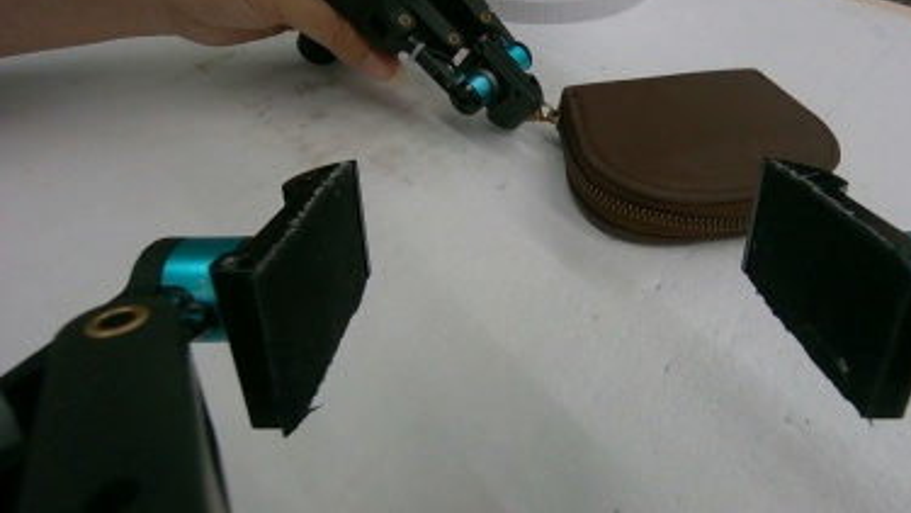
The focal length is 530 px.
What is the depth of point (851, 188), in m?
0.228
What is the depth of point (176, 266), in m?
0.078
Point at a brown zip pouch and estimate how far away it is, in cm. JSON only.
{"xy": [671, 137], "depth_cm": 21.0}
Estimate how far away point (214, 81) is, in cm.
29.6
